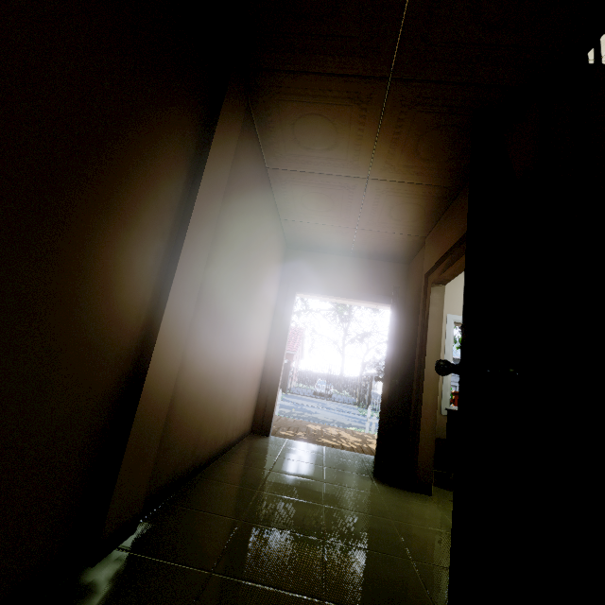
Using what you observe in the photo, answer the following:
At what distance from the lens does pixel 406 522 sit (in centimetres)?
220

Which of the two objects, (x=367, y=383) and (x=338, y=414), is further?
(x=367, y=383)

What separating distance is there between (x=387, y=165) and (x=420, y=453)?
2734 mm

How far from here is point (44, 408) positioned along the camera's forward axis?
38.3 inches

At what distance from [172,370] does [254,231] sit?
5.54 ft

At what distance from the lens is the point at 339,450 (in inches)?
161

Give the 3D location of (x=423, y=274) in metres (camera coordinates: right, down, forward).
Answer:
(1.45, -0.33, 3.61)

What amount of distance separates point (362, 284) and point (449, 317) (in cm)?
133

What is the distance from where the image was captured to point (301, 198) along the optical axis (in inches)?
135

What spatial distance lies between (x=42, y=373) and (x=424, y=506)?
9.54 feet

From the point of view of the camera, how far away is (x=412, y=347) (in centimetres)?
376

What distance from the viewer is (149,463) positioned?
1.56 m

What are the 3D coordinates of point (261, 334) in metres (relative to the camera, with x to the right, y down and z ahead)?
(-0.53, 0.41, 3.89)

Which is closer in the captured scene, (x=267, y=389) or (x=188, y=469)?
(x=188, y=469)

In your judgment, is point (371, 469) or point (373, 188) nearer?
point (373, 188)

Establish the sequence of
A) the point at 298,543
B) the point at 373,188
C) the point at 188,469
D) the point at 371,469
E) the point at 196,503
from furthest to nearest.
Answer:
the point at 371,469, the point at 373,188, the point at 188,469, the point at 196,503, the point at 298,543

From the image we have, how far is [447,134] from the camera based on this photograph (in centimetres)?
226

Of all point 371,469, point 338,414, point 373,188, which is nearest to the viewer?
point 373,188

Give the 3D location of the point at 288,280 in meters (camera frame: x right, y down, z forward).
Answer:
(-0.21, -0.35, 4.70)

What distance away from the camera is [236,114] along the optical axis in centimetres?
199

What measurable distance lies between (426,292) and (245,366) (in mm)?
2238

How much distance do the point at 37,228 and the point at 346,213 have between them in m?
3.09

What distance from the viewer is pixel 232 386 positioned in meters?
2.96
